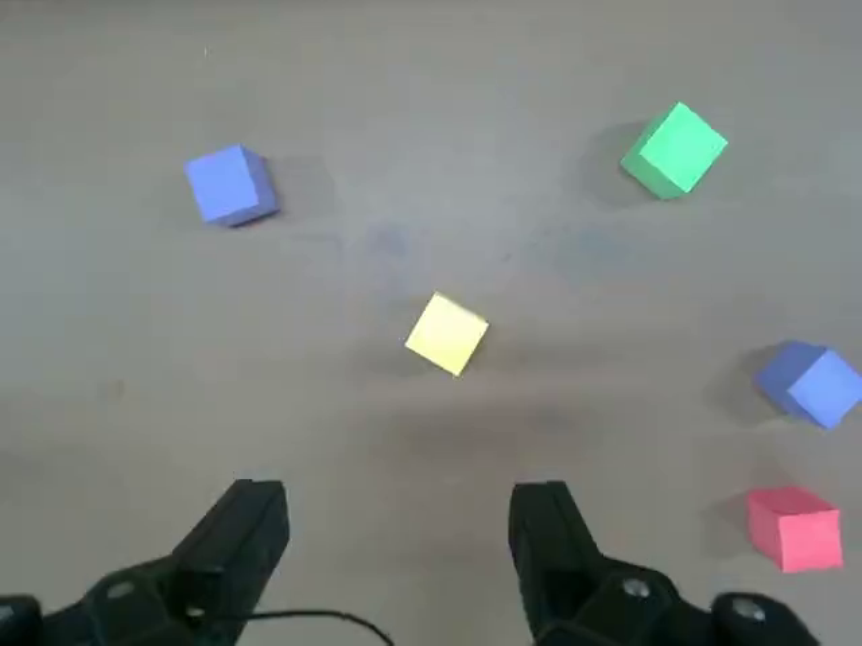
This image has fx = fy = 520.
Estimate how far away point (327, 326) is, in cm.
58.1
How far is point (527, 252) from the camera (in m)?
0.566
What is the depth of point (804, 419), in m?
0.576
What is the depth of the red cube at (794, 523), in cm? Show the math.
Actual size ≈ 8.7 cm
Edges: (792, 488), (797, 571)
Size in pixels = √((797 - 792)² + (571 - 488)²) = 83 px
Distance from the camera = focal length × actual size / size in pixels = 520 × 8.7 / 83 = 54.5 cm
